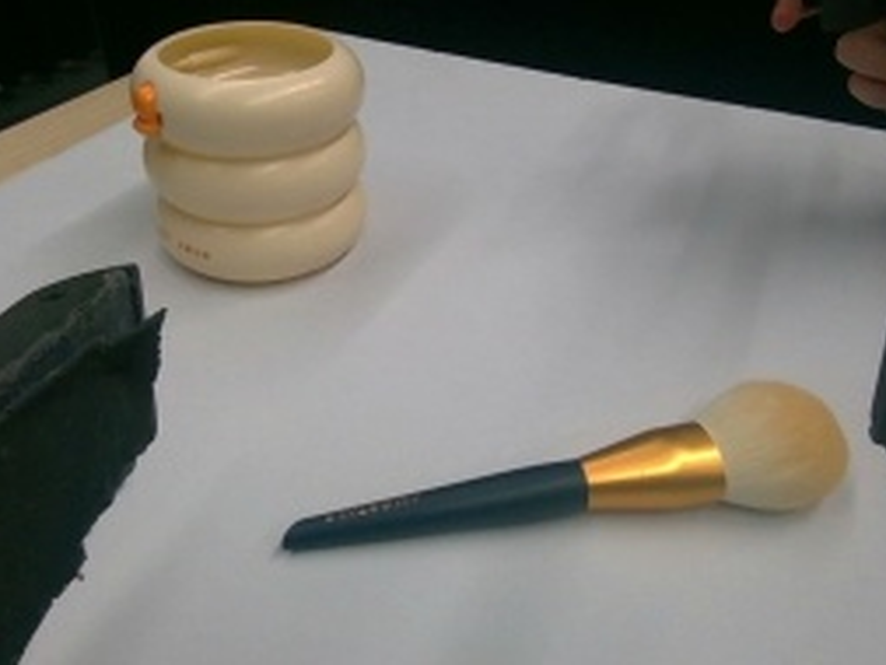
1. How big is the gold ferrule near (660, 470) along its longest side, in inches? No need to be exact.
2 inches
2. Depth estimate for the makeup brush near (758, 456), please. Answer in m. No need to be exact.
0.25 metres
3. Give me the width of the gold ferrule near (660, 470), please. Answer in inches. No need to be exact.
1 inch
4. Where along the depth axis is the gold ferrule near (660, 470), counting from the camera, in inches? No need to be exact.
10 inches
